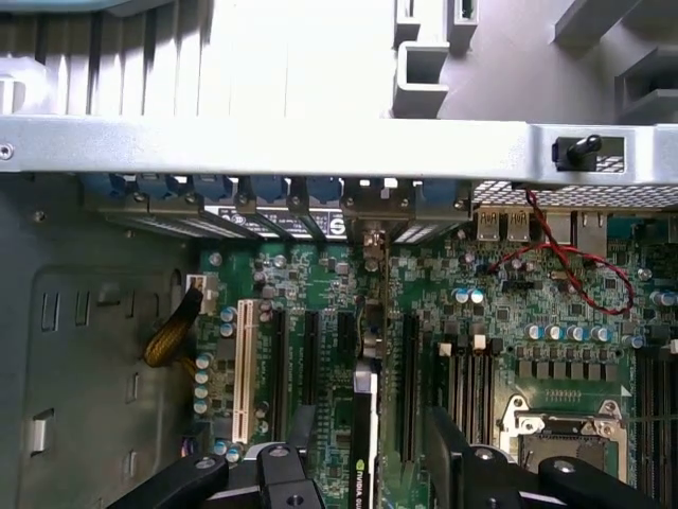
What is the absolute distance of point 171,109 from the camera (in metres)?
0.296

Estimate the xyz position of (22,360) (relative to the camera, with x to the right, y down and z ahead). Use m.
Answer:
(-0.105, 0.034, 0.137)

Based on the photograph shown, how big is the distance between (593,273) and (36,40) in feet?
1.385

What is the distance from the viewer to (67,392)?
159mm

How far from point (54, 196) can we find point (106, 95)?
0.191 m

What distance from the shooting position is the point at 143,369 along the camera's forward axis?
0.218m

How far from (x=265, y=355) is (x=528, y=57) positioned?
0.881 feet

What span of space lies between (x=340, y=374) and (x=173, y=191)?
16.0cm

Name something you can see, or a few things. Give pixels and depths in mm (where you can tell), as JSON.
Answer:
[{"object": "gpu", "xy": [362, 425]}, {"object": "CPU socket", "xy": [556, 439], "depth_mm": 253}]

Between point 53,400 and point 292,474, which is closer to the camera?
point 292,474

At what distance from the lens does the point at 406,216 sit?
0.157 m

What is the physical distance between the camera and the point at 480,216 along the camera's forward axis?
9.79 inches

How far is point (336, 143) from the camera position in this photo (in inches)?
4.60

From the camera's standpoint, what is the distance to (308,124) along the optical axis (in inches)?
4.61

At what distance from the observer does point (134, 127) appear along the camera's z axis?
119 mm

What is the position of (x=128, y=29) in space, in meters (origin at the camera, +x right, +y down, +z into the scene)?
(-0.154, -0.169, 0.303)

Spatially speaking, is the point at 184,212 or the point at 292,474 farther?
the point at 184,212
